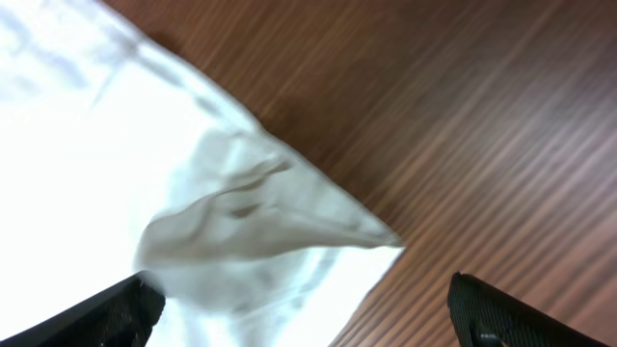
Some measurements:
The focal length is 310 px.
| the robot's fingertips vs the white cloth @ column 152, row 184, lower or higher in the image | Lower. |
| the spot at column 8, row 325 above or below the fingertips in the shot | Below. |
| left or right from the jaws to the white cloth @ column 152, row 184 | Left. |
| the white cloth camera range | 18.3 cm. |
